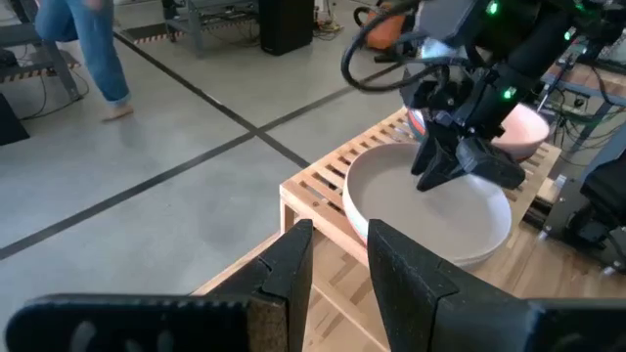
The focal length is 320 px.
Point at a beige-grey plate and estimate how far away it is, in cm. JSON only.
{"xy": [453, 218], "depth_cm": 36.8}
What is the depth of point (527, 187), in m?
0.446
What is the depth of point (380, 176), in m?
0.409
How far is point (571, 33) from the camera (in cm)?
26.0
